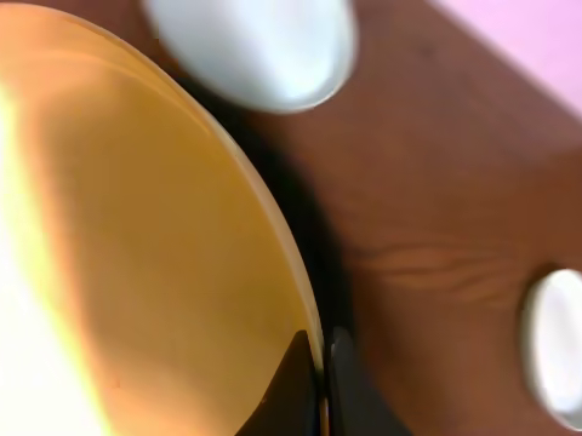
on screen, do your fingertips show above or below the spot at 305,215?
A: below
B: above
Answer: A
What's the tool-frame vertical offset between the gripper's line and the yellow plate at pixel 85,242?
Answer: 0.4 cm up
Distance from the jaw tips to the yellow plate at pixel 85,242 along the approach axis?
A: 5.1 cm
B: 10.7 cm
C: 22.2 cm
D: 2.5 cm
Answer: A
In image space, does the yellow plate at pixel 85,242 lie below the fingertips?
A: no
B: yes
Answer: A
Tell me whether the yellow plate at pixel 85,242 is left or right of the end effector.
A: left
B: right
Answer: A
